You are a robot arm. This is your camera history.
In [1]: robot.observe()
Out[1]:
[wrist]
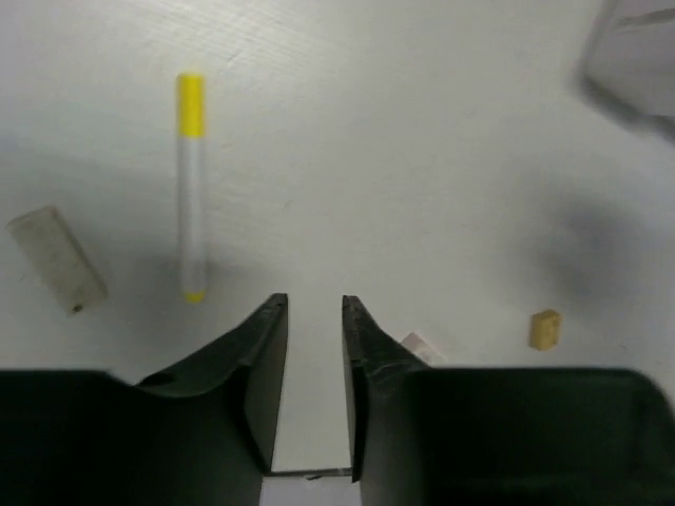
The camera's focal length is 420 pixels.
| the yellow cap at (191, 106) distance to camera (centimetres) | 21 |
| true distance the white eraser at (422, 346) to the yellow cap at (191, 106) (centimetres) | 24 |
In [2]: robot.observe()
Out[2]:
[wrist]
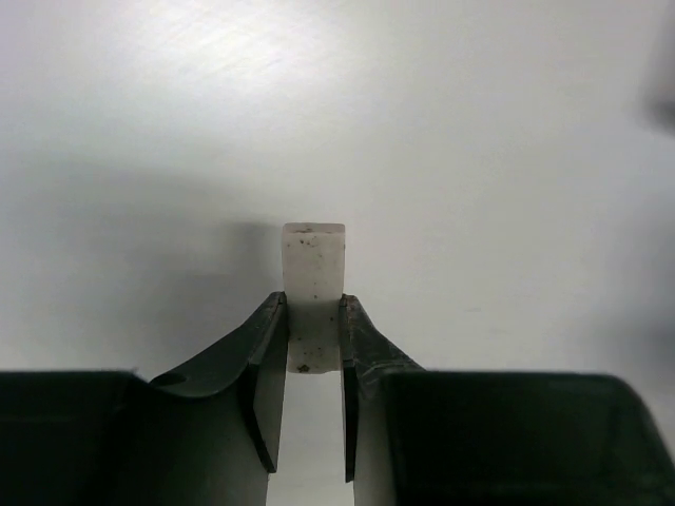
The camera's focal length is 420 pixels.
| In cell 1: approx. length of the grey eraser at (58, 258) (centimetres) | 5 |
